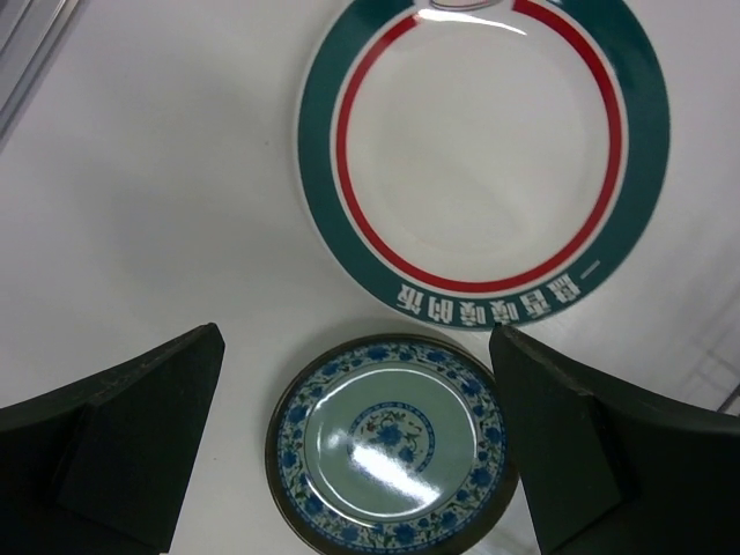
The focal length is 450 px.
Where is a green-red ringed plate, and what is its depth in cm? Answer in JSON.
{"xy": [480, 150], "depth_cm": 25.5}
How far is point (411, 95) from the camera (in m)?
0.250
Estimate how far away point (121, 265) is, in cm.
25.6
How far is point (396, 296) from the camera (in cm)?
25.1
